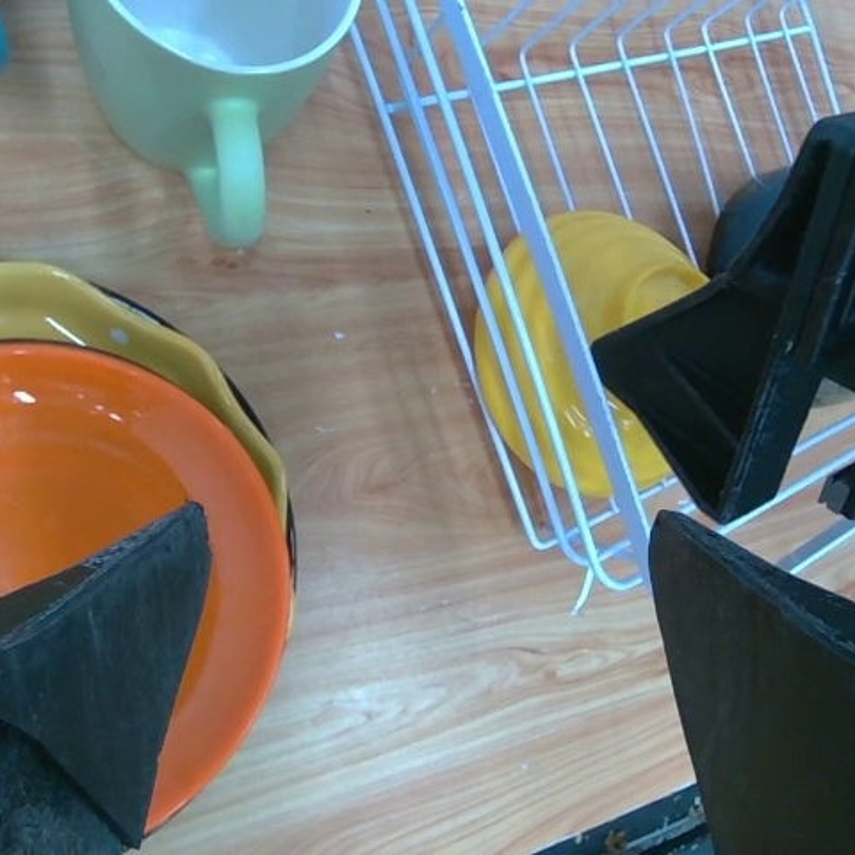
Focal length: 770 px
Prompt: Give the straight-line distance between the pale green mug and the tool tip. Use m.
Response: ~0.143 m

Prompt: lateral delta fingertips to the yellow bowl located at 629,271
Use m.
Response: 0.075 m to the right

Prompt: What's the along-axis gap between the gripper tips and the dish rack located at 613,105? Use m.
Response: ~0.298 m

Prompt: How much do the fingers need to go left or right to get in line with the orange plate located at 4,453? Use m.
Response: 0.128 m to the left

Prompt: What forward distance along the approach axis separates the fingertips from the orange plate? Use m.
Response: ~0.059 m

